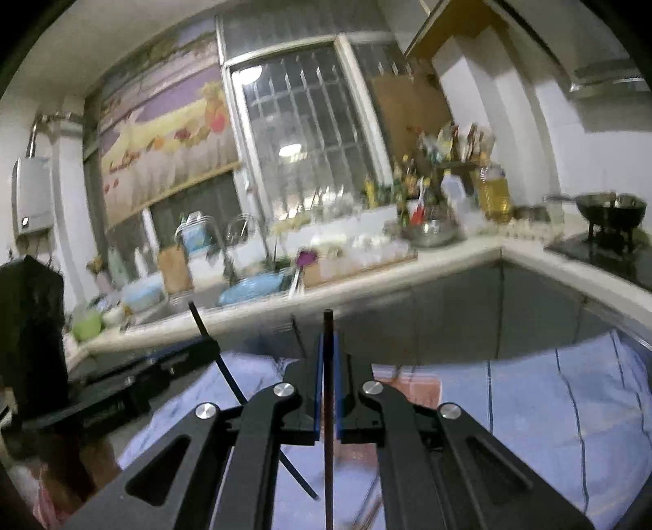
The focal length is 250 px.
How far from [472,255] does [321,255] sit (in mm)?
633

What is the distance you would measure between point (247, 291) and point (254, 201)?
54.7 cm

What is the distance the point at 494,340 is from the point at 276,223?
116.9cm

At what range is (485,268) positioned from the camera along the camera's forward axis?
0.746 meters

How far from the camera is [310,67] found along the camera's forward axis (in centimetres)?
116.3

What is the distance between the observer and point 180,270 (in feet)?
3.958

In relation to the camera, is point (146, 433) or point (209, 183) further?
point (209, 183)

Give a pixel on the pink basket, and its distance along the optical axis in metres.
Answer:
[420,385], 0.306 metres

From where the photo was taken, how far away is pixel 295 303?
29.16 inches

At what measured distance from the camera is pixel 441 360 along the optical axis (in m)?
0.835

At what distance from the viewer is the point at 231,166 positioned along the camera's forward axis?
3.818 ft

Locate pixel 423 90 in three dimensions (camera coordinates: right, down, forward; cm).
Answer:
(56.0, -111.6, 109.3)

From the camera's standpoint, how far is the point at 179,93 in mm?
990

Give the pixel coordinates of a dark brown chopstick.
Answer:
(327, 469)

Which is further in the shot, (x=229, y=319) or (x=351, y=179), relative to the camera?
(x=351, y=179)

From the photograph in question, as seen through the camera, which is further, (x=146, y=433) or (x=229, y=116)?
(x=229, y=116)

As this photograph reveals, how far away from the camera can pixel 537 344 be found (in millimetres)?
589

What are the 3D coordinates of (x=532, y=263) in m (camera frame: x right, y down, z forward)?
(0.612, -0.044, 0.565)

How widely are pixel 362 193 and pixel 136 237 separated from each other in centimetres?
140.2
